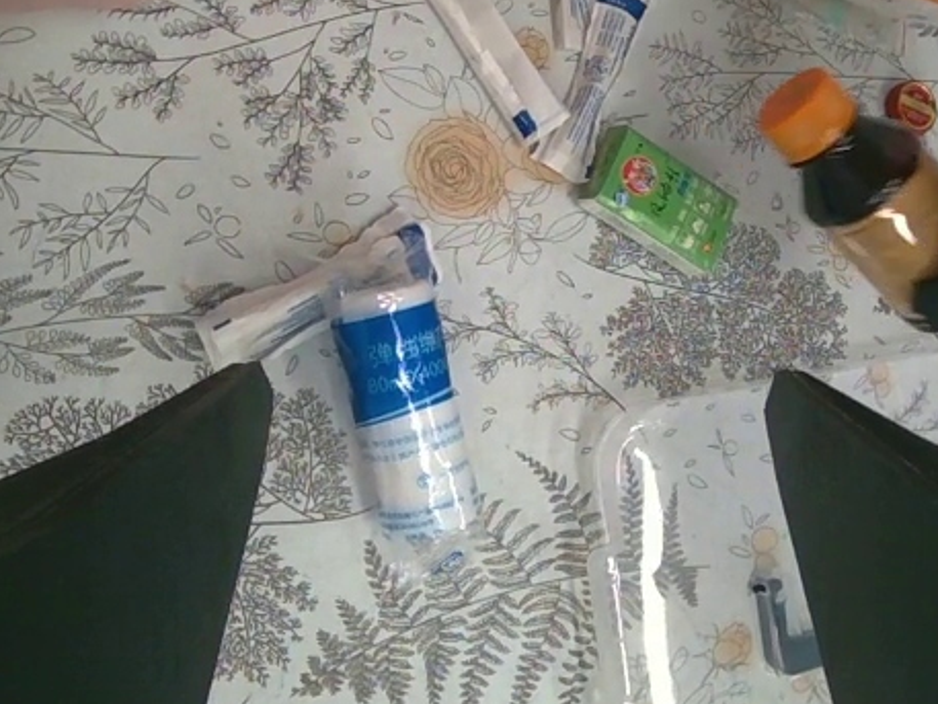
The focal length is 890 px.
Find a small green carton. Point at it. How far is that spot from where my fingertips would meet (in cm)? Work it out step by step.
Where the fingertips would meet: pixel (521, 383), depth ≈ 14.9 cm
Small green carton: pixel (647, 196), depth ≈ 33.7 cm
Forward = object depth - fingertip depth = 33.7 - 14.9 = 18.8 cm
Right of the fingertips ≈ 4.5 cm
Down from the fingertips ≈ -4.8 cm
Distance = sqrt(forward^2 + right^2 + down^2) = sqrt(18.8^2 + 4.5^2 + (-4.8)^2) = 19.9 cm
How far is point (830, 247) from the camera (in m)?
0.39
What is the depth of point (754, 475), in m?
0.37
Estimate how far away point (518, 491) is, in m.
0.33
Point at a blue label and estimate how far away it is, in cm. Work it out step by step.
Location: (393, 343)
Opposite edges: (384, 314), (407, 414)
Apparent size = sqrt((407 - 384)^2 + (414 - 314)^2) = 103 px
Physical size ≈ 3.3 cm
Distance from the camera = focal length * physical size / apparent size = 890 * 3.3 / 103 = 28.5 cm
